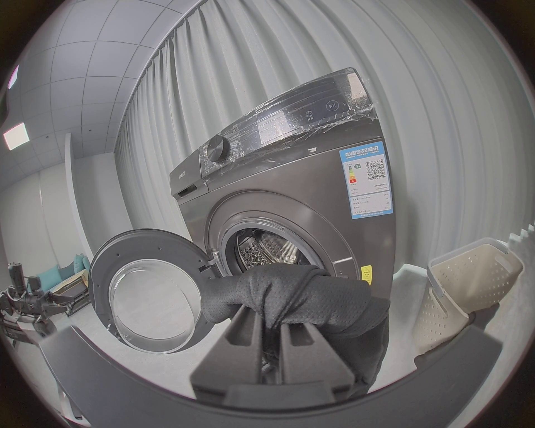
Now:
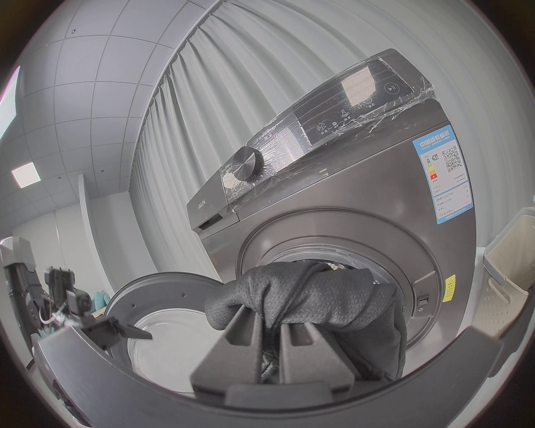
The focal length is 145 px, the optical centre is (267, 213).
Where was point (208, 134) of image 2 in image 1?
[200, 105]
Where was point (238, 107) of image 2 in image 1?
[233, 84]
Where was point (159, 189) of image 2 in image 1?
[145, 153]
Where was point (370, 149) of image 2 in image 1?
[305, 152]
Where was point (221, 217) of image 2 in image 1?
[195, 188]
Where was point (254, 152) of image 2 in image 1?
[223, 140]
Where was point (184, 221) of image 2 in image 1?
[166, 185]
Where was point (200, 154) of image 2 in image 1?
[189, 124]
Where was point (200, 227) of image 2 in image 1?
[179, 194]
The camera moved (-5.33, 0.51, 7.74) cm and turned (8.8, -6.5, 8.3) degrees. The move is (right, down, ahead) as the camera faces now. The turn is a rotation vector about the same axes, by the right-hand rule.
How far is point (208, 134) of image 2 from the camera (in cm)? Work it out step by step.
Same point in image 1: (200, 105)
Lens distortion: too large to triangulate
Estimated depth ≈ 96.5 cm
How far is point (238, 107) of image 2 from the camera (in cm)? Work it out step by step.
Same point in image 1: (233, 84)
Lens distortion: too large to triangulate
Estimated depth ≈ 83.1 cm
